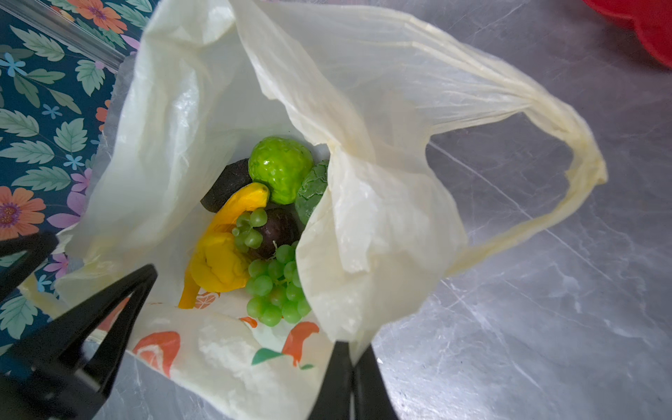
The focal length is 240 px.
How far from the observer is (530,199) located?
21.2cm

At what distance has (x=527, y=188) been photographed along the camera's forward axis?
0.215 m

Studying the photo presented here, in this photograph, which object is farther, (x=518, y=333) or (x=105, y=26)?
(x=105, y=26)

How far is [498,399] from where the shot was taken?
0.638 ft

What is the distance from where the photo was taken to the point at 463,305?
215mm

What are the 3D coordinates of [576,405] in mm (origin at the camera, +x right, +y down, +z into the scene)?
(170, 144, 177)

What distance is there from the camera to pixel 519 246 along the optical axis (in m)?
0.209

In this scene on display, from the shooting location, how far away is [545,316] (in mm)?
193

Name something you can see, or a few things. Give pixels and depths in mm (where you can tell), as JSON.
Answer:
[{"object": "dark avocado", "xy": [225, 189], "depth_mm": 283}, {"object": "bumpy lime-green fruit", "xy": [282, 167], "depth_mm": 249}, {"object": "yellow banana", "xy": [221, 254], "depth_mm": 252}, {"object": "plastic bag", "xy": [382, 109]}]

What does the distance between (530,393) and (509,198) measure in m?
0.150

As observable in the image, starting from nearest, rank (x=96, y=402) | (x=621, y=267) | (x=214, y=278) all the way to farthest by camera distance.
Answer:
(x=96, y=402), (x=621, y=267), (x=214, y=278)

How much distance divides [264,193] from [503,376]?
26.8cm

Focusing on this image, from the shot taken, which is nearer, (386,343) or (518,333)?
(518,333)

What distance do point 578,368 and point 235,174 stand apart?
361 millimetres

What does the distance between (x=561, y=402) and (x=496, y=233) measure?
126 mm

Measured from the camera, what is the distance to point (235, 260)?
253 millimetres

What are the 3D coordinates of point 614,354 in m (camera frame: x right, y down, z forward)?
(0.196, 0.106, 0.175)

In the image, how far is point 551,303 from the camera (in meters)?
0.194
